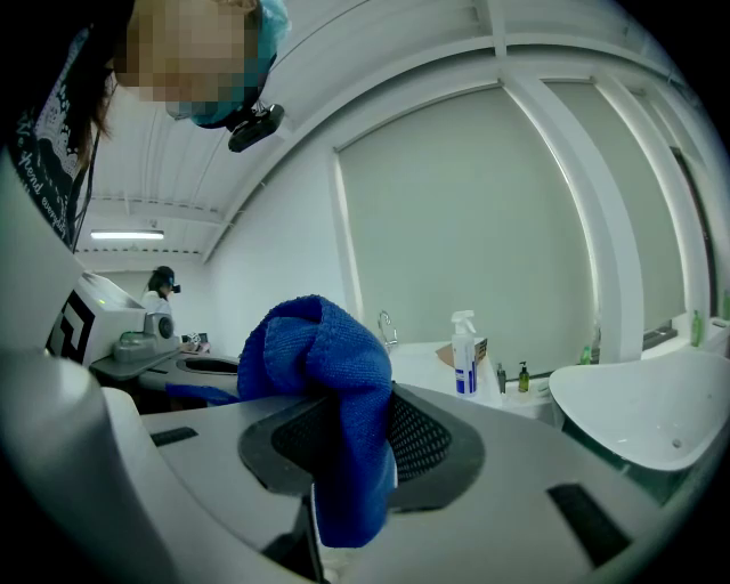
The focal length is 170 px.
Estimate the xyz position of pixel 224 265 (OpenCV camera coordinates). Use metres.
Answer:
(-2.530, -0.594, 2.548)

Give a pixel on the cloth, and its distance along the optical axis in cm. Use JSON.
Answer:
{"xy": [325, 359], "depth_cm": 7.6}

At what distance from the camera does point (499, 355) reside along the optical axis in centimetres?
88.6

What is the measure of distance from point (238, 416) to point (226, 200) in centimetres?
325.4

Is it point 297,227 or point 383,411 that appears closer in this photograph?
point 383,411

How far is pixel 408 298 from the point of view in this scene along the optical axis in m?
1.159

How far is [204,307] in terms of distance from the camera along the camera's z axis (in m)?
3.409

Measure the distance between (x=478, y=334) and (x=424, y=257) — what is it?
23.71 inches

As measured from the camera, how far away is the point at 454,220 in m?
0.977

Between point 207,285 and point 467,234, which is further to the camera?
point 207,285

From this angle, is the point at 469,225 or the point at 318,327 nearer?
the point at 318,327

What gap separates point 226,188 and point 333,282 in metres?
2.298

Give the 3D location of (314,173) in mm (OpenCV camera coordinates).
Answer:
(-474, -1145, 1350)

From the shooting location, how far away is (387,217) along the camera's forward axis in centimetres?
119.9

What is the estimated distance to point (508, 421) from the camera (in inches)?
1.81

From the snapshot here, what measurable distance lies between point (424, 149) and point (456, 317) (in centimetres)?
130.1

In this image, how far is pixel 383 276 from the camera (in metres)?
1.240

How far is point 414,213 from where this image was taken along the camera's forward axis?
3.610ft
